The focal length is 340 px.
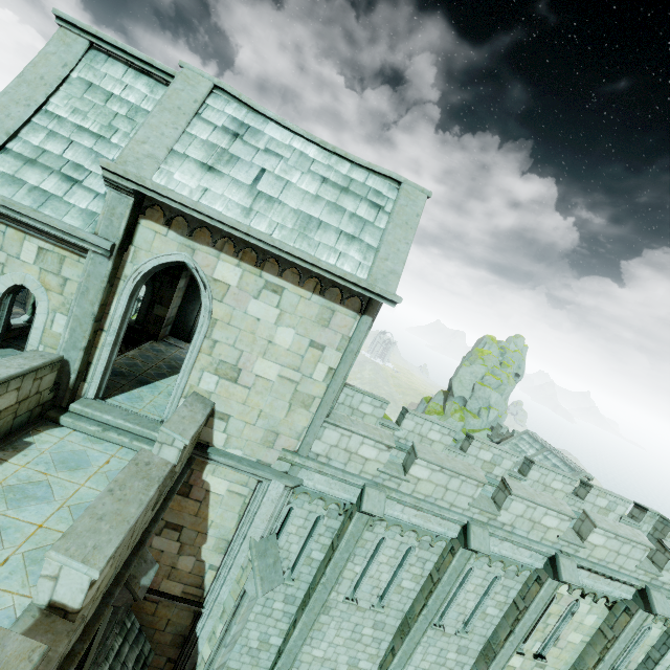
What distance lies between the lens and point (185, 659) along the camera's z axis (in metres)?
10.1

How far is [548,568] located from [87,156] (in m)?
17.2

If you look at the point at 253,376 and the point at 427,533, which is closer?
the point at 253,376

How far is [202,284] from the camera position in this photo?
8102 mm

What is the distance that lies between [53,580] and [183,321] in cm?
1194

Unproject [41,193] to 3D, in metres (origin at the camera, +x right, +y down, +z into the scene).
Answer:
(-6.42, -3.10, 7.33)

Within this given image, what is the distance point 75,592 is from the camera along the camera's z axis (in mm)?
3965

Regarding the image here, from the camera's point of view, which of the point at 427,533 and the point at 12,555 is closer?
the point at 12,555

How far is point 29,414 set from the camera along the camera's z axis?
7.31 metres

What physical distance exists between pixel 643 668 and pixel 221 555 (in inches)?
616

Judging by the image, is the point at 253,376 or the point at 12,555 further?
the point at 253,376

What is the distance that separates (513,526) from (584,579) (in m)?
3.43

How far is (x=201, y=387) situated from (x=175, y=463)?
84.2 inches

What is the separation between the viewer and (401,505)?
980 centimetres

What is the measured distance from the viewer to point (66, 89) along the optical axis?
8125 millimetres

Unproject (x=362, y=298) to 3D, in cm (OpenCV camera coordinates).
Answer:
(70, -91, 841)

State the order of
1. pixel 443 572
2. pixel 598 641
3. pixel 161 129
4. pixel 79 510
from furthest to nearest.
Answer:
pixel 598 641 → pixel 443 572 → pixel 161 129 → pixel 79 510

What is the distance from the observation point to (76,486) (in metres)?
6.57

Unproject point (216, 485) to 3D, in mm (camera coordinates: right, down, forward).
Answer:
(-3278, 4145, 9242)

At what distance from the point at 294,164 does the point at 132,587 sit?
902 cm

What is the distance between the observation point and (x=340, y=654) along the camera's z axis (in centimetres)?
1092

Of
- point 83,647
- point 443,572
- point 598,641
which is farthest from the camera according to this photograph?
point 598,641

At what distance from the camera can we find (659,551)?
11.4 metres
